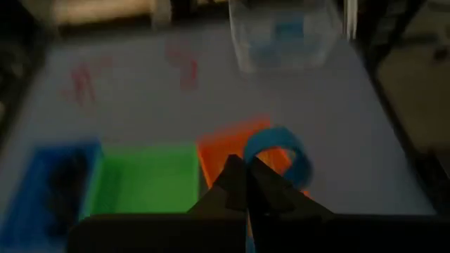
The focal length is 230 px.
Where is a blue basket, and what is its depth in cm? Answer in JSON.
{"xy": [30, 217], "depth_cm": 33.0}
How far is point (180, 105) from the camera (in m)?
0.435
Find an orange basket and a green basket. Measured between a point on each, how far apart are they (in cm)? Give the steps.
Orange basket: pixel (223, 144), depth ≈ 33.4 cm
Green basket: pixel (144, 179), depth ≈ 36.6 cm
Gap in the image plane ≈ 14.1 cm
Depth gap = 36.6 - 33.4 = 3.2 cm
Total distance = sqrt(gap in the image plane^2 + depth gap^2) = sqrt(14.1^2 + 3.2^2) = 14.5 cm
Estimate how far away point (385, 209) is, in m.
0.309
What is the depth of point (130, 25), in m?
0.569
